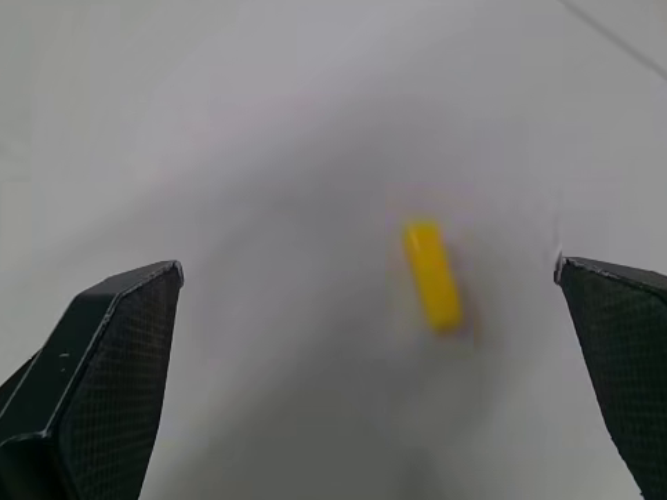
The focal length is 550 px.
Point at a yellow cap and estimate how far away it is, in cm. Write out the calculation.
Pixel: (424, 247)
Edges: (416, 221), (449, 329)
Size in pixels = √((449 − 416)² + (329 − 221)²) = 113 px
True size ≈ 3.8 cm
Distance from the camera = focal length × true size ÷ size in pixels = 550 × 3.8 ÷ 113 = 18.5 cm
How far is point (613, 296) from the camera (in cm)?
8.4
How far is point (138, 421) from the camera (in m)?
0.079
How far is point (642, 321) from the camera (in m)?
0.077
